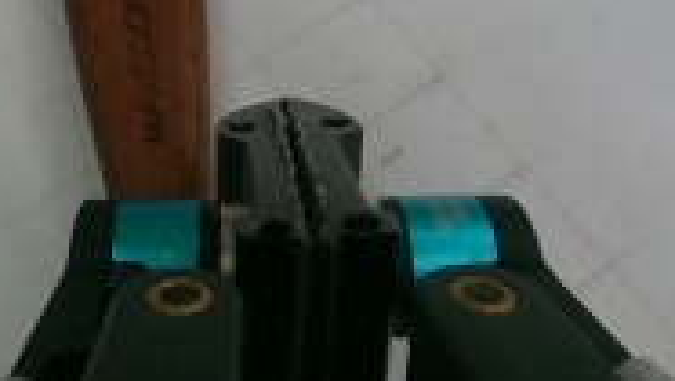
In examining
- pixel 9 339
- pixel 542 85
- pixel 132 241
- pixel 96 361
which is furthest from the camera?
pixel 542 85

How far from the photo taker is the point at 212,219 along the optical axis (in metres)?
0.083

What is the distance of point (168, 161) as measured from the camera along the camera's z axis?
0.319ft

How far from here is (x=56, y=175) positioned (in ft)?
0.393

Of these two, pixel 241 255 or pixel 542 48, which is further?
pixel 542 48

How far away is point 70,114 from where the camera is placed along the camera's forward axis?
0.404ft

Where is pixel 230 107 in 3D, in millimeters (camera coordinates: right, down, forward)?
(-18, -14, 127)

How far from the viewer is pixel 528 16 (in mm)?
141

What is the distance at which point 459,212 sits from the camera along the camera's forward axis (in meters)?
0.085

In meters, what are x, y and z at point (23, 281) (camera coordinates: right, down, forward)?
(-0.047, 0.014, 0.114)

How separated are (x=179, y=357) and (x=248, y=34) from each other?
81 mm

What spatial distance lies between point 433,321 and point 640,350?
6.7 centimetres

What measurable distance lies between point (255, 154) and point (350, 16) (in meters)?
0.056

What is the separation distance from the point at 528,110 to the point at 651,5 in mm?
31

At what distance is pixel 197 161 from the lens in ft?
0.323

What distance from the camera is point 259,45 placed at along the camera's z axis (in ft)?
0.432

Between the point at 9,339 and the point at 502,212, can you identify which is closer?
the point at 502,212

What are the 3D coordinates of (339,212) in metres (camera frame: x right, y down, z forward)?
(0.000, 0.002, 0.079)

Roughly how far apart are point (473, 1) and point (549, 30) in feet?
0.044

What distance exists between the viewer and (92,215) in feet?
0.268

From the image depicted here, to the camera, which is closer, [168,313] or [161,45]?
[168,313]

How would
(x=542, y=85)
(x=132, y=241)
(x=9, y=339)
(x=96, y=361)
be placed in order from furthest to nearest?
1. (x=542, y=85)
2. (x=9, y=339)
3. (x=132, y=241)
4. (x=96, y=361)

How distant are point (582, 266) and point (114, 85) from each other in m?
0.075
